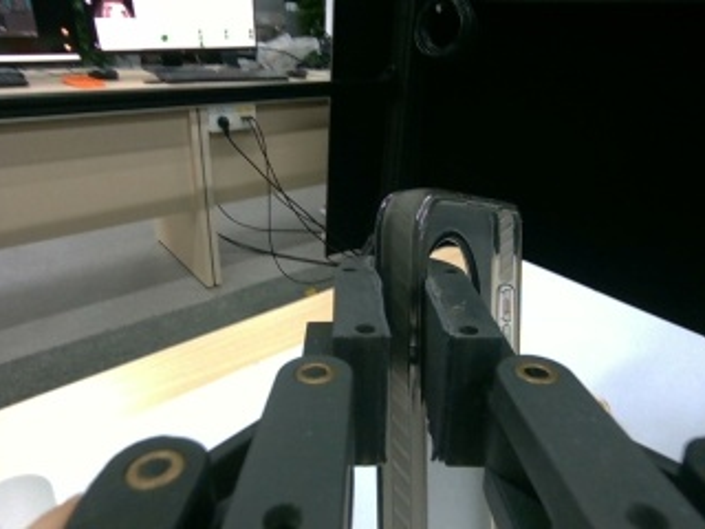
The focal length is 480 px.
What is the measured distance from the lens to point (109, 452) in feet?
1.131

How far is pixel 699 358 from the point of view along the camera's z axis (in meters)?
0.467

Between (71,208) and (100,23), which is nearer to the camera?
(71,208)

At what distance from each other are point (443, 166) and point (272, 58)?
3.035 ft

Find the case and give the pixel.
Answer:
(452, 236)

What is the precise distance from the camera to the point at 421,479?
0.319 ft

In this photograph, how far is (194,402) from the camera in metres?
0.395

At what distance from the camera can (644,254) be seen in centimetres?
104.6

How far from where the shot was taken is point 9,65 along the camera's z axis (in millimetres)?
1517

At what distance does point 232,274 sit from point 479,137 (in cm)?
114.3

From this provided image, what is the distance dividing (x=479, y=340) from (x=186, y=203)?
1.730 meters

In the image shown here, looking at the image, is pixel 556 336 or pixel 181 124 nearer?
pixel 556 336

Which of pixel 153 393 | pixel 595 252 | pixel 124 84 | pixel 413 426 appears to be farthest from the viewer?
pixel 124 84

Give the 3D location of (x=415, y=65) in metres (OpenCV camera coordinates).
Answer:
(0.179, -0.566, 1.353)

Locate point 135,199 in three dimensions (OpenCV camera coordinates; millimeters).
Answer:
(-712, -214, 1574)

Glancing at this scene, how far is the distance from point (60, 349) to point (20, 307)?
352mm

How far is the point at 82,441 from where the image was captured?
35.4cm

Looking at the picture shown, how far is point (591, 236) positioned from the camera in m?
1.129
